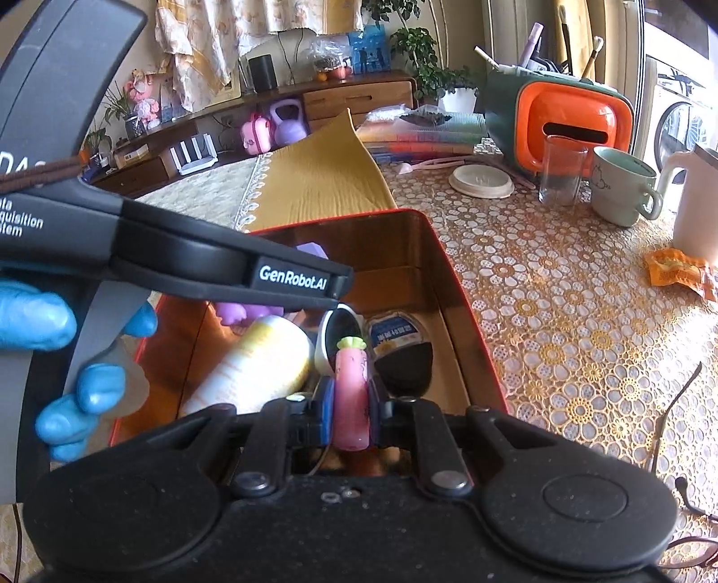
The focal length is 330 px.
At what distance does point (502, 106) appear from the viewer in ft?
1.14

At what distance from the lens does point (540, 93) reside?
0.927 feet

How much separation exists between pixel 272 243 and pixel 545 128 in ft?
1.28

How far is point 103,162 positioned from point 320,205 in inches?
87.08

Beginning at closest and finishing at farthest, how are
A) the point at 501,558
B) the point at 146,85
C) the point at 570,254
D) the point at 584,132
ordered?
the point at 501,558 → the point at 570,254 → the point at 584,132 → the point at 146,85

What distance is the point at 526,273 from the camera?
0.849 ft

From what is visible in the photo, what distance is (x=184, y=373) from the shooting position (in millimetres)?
206

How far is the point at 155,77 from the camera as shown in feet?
4.47

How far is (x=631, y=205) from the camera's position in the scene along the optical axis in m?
0.26

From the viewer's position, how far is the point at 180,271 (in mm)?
75

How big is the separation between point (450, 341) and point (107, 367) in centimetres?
18.9

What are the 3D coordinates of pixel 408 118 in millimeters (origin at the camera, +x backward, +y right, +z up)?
(-427, 80, 274)

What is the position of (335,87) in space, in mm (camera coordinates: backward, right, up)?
(-1288, -78, 997)

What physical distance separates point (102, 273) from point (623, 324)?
1.029 feet

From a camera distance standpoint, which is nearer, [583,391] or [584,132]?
[583,391]

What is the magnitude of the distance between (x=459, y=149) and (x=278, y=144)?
135.4 centimetres

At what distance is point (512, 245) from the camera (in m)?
0.29

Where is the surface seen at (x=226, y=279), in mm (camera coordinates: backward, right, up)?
(-83, -33, 7)

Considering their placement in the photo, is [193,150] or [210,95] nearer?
[210,95]

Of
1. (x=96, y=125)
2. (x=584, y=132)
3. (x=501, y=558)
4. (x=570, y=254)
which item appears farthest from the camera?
(x=96, y=125)

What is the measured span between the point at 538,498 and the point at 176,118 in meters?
2.13

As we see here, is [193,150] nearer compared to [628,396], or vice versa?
[628,396]

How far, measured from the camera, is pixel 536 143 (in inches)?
12.83
